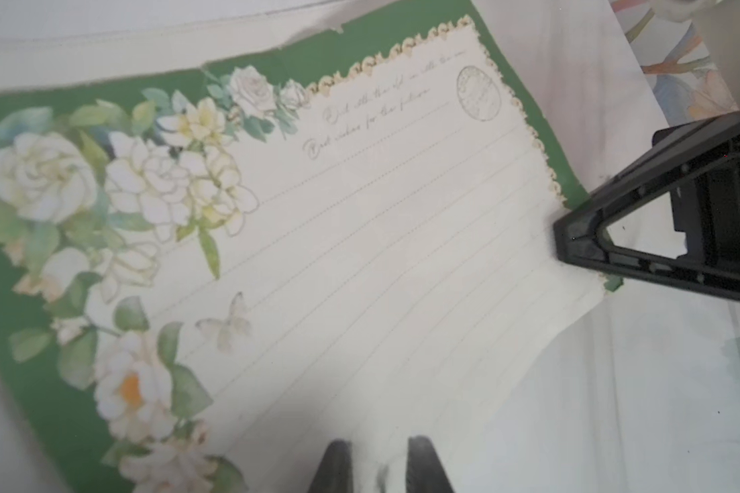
Check whether the letter paper at pixel 372,236 sits less than 1.6 inches away from the jaw tips. (Y/N)

N

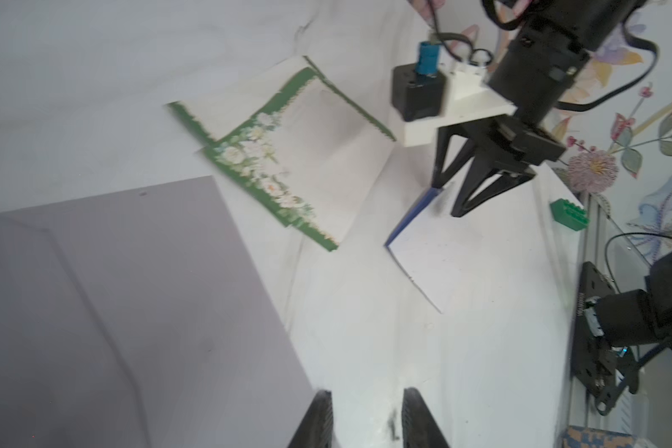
Check whether the white envelope at pixel 442,257 sits less than 3.7 inches away from the jaw tips. (Y/N)

N

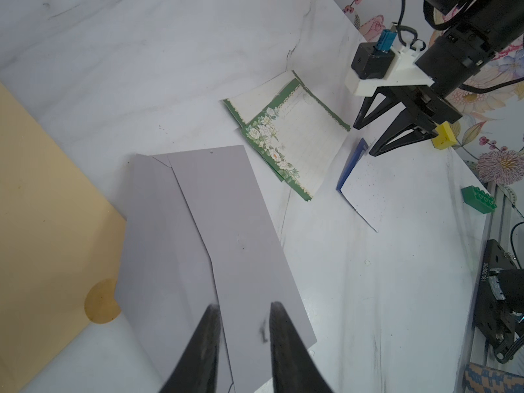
Check whether the manila folder at pixel 3,204 sits less than 6 inches away from the jaw tips. (Y/N)

N

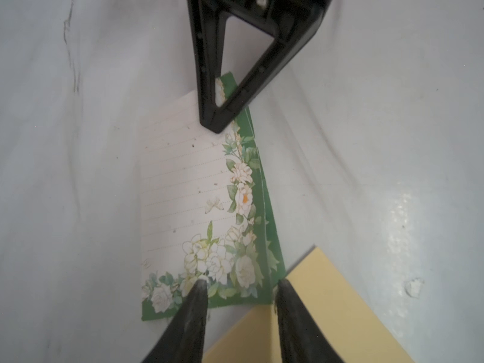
Check whether the letter paper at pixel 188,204 sits less than 4.1 inches away from the jaw tips. (Y/N)

Y

